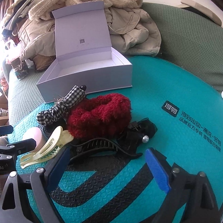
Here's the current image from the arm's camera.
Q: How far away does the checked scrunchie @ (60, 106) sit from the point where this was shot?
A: roughly 14.9 cm
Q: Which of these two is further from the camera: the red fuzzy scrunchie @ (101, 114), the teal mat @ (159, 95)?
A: the teal mat
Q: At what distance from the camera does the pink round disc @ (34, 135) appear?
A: roughly 14.8 cm
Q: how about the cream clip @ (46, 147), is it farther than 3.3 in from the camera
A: yes
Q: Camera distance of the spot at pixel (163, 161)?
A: roughly 7.9 cm
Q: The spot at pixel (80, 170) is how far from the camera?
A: roughly 13.5 cm
